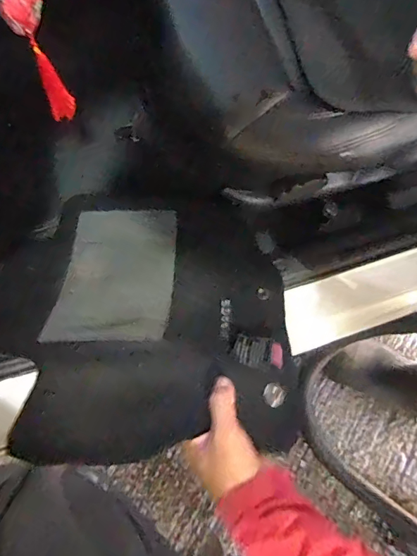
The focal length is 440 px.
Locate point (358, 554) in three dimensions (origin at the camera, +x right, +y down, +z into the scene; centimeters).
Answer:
(12.0, 22.2, 40.3)

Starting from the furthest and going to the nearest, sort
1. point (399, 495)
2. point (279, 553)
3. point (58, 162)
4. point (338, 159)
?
point (399, 495) → point (58, 162) → point (338, 159) → point (279, 553)

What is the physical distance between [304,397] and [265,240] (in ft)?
1.367

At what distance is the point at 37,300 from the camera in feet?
2.101

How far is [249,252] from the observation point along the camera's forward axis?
0.724 m

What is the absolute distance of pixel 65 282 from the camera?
2.224 feet

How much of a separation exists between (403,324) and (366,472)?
350 millimetres

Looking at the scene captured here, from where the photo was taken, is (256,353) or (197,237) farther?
(197,237)

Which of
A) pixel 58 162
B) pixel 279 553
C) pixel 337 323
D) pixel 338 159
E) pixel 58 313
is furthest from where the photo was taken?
pixel 337 323

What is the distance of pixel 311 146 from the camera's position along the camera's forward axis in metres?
0.524

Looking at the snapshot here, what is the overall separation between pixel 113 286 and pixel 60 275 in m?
0.085

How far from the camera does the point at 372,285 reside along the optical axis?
2.445 feet

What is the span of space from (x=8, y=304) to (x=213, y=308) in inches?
11.69

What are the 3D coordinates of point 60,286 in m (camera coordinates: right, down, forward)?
(-0.231, 0.012, 0.671)

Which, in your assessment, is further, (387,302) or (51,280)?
(387,302)

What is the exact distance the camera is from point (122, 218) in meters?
0.739

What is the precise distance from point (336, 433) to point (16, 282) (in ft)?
2.346

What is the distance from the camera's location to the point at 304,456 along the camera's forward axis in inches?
38.00

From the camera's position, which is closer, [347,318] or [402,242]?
[402,242]

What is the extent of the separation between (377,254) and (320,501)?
0.552 meters

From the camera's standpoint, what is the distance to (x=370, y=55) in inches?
21.83

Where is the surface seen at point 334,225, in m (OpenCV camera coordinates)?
(0.204, -0.089, 0.738)

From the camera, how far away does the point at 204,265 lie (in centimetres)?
70.4
